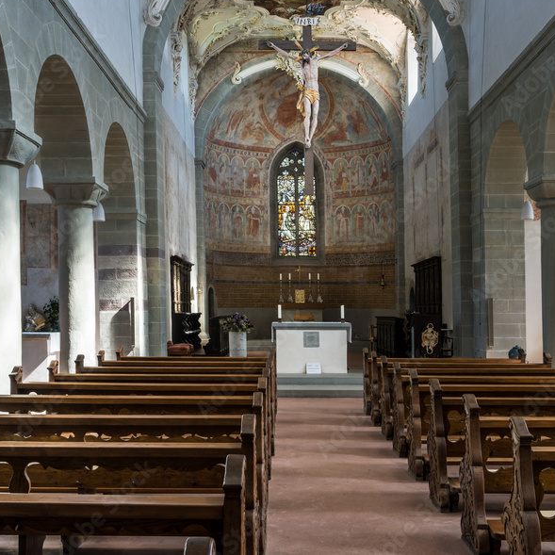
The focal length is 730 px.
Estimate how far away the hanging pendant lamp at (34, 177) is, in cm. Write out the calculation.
Edges: (34, 161), (32, 189)
True size: about 32.1 cm
Size in pixels = sqrt((34 - 32)^2 + (189 - 161)^2) = 28 px
Distance from the camera = focal length * true size / size in pixels = 730 * 32.1 / 28 = 836.9 cm
